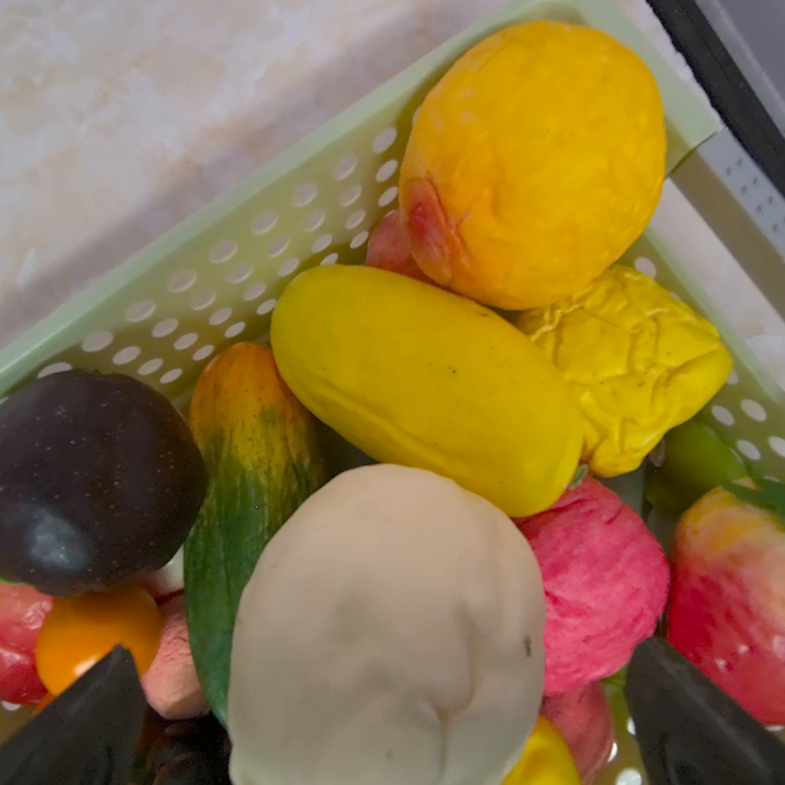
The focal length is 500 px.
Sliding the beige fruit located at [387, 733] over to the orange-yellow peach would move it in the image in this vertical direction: up.
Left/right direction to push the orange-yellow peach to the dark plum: left.
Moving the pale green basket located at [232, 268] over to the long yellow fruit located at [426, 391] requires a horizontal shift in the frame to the right.
